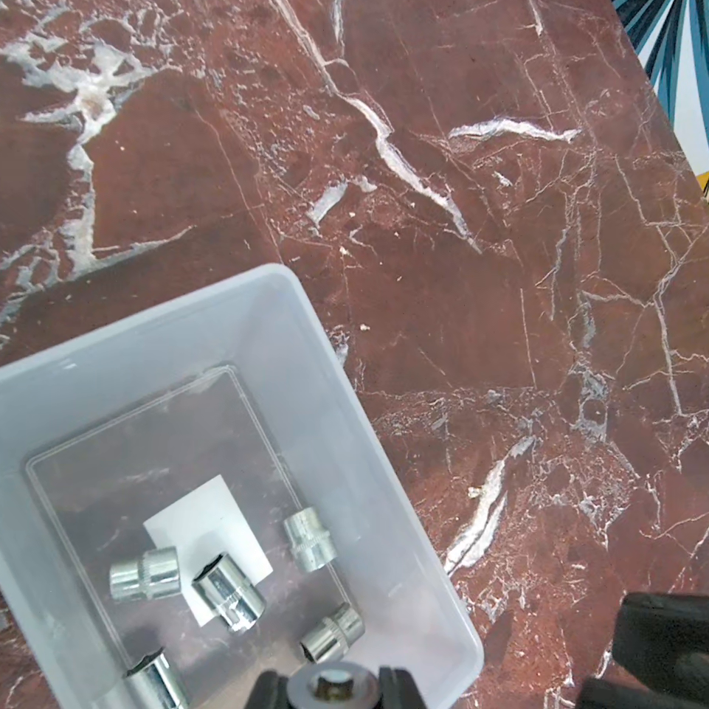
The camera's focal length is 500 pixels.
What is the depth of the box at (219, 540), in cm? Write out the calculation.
Real size ≈ 11.0 cm
Opposite edges: (26, 640), (386, 455)
Apparent size = √((386 − 26)² + (640 − 455)²) = 405 px
Depth = focal length × real size ÷ apparent size = 500 × 11.0 ÷ 405 = 13.6 cm
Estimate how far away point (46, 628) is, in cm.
12.1
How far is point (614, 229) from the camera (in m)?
0.365
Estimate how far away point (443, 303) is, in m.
0.285
